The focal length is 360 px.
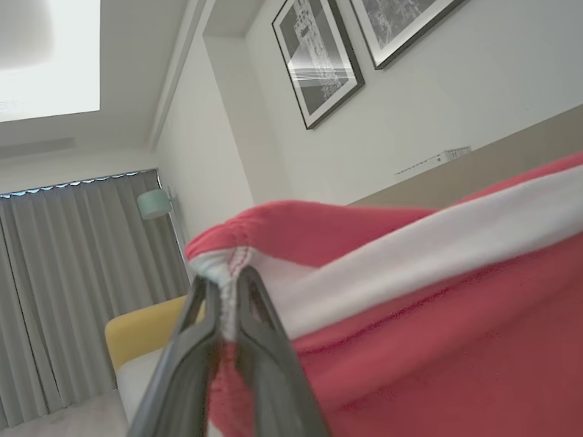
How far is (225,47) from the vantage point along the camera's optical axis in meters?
2.22

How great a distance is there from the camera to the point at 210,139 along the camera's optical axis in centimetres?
237.5

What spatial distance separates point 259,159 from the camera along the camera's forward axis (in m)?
2.14

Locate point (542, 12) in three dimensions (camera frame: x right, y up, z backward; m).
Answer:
(0.666, 0.551, -1.100)

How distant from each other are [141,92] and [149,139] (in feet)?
2.73

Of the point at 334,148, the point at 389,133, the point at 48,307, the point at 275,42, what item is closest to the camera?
the point at 389,133

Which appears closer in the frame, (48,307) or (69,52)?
(69,52)

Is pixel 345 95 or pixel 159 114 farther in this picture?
pixel 159 114

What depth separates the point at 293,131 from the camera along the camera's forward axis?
6.870 feet

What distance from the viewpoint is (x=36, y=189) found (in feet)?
10.14

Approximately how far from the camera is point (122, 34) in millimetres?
2182

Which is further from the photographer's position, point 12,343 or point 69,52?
point 12,343

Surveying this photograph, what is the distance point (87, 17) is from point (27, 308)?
2440 mm

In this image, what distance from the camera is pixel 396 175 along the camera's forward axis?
4.362 feet

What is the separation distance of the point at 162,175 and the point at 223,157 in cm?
163.4

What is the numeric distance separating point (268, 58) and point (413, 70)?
38.56 inches

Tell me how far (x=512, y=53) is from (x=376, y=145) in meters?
0.57

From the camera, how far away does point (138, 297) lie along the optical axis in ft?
10.85

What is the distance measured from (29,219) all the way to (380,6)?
3266mm

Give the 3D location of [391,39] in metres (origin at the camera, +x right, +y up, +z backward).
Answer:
(0.358, 0.654, -1.443)

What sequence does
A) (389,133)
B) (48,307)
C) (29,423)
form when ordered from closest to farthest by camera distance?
(389,133) < (29,423) < (48,307)

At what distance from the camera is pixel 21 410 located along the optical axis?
2.57 m

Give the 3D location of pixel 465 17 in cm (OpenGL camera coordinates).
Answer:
(53.8, 62.9, -127.0)
